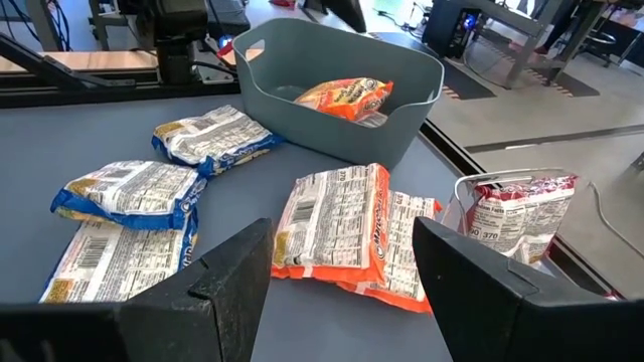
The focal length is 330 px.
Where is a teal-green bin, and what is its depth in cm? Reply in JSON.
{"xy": [314, 54], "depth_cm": 55.0}
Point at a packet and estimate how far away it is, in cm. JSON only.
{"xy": [139, 194], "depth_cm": 27.9}
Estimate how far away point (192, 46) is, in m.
0.502
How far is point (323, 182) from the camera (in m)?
0.352
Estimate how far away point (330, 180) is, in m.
0.350
